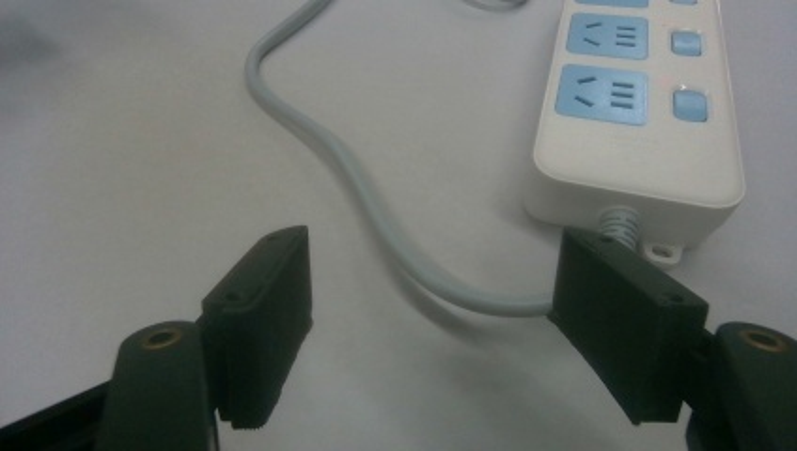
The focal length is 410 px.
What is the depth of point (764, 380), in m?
0.055
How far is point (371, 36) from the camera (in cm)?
25.6
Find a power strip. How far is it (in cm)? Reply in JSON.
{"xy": [638, 143], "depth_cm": 15.0}
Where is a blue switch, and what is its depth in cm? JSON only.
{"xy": [690, 104], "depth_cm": 15.9}
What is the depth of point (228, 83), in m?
0.242
